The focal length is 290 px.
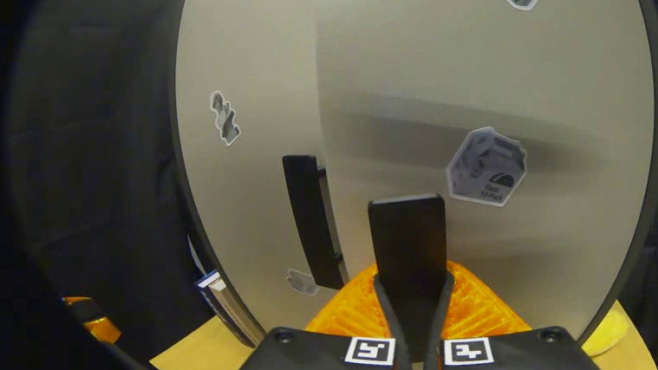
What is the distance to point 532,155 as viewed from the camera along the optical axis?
111 millimetres

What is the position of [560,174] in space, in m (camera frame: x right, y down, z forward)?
(0.117, -0.002, 0.107)

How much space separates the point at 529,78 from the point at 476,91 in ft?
0.093

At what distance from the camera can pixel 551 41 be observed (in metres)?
0.083

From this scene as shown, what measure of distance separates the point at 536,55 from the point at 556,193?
8.5cm

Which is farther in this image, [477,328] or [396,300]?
[396,300]

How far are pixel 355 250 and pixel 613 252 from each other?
0.174 meters

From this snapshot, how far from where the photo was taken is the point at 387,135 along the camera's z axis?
0.137 meters

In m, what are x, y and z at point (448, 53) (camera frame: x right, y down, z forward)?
(0.054, -0.071, 0.109)

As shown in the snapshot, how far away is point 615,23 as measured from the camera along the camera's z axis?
0.060 meters

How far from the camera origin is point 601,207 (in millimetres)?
102

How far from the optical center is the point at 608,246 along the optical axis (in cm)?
10.7

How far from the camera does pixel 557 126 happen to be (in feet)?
0.326

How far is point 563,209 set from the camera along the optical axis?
11.3 cm

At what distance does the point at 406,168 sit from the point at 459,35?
0.268 ft

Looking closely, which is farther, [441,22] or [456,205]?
[456,205]

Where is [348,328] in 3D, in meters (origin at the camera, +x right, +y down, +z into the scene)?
(0.003, 0.058, 0.088)

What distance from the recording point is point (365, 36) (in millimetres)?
122

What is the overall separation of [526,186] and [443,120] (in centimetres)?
6.1

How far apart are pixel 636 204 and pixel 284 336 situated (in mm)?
198

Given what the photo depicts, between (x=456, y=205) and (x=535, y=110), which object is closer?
(x=535, y=110)
